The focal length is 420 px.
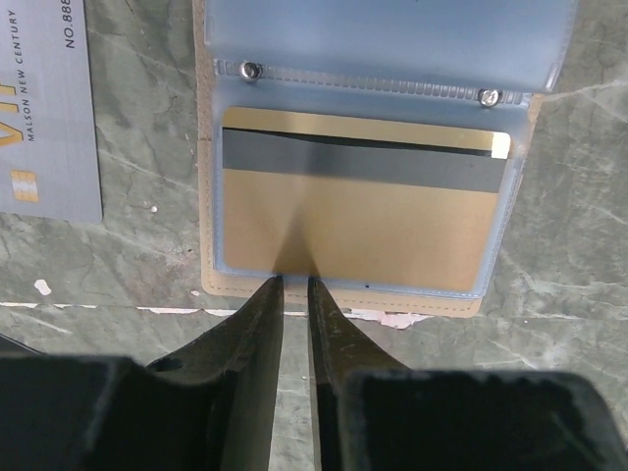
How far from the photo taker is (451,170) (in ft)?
0.42

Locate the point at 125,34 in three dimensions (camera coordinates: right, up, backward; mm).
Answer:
(-56, 60, -126)

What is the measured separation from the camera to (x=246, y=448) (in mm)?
73

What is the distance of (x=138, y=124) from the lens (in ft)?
0.45

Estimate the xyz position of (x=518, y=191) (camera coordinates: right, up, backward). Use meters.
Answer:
(0.069, 0.015, -0.143)

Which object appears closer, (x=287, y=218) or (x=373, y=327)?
(x=287, y=218)

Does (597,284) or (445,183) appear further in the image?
(597,284)

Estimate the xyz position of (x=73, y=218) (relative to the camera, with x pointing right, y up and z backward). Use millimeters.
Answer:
(-87, 6, -151)

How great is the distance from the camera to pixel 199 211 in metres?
0.15

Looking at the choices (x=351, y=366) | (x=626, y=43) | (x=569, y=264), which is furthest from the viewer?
(x=569, y=264)

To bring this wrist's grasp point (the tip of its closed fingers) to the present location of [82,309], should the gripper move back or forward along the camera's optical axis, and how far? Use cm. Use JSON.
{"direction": "forward", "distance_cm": 2.0}

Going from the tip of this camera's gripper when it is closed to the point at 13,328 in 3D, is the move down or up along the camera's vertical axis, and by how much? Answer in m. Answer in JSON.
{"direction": "down", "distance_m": 0.020}

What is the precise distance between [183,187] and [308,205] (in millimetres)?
45

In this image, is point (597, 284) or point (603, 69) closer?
point (603, 69)

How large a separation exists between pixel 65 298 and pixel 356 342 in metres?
0.13

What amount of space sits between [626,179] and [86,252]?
0.19 meters

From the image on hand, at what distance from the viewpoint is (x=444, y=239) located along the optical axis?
139mm

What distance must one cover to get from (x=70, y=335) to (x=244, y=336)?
0.402 ft

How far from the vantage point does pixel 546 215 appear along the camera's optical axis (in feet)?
0.48

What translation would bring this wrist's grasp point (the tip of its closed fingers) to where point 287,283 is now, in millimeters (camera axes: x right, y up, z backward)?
(-3, 1, -2)

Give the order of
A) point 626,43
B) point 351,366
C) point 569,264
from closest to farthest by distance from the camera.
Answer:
point 351,366 < point 626,43 < point 569,264

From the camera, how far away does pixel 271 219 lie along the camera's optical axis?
139mm

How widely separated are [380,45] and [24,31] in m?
0.11

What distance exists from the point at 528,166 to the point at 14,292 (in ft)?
0.65

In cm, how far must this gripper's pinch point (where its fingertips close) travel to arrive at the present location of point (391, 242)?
3.7

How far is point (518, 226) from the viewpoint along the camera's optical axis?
0.15m

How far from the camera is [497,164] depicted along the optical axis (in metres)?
0.13
